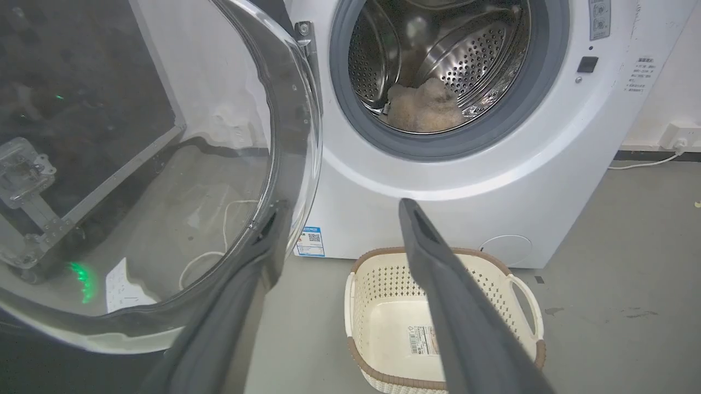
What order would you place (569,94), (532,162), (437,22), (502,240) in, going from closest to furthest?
(569,94) < (532,162) < (502,240) < (437,22)

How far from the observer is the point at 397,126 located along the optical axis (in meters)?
0.701

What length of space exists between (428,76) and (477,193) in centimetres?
39.6

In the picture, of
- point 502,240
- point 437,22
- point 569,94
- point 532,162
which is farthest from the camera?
point 437,22

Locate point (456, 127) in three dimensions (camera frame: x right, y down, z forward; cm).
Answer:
(21.9, -12.9, 54.2)

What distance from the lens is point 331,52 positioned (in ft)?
1.320

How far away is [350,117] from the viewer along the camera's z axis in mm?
464

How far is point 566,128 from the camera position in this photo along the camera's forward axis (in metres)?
0.425

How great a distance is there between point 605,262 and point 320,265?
734 mm

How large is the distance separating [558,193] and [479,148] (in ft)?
0.578

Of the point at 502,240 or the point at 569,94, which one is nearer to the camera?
the point at 569,94

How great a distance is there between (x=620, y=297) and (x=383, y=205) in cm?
59.1

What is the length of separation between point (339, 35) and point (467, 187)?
35.3 cm

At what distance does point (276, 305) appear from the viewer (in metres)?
0.624

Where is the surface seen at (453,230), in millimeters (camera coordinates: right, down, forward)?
(224, 86, 572)

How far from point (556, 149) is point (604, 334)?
0.418 m

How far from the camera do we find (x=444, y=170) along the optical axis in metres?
0.504

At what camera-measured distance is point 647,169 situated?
926 millimetres

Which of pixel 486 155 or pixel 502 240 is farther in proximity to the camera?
pixel 502 240

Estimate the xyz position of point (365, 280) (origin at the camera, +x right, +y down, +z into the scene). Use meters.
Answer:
(0.034, 0.188, 0.558)

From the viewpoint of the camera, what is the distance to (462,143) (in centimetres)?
46.6

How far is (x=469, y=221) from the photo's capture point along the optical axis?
0.551 metres
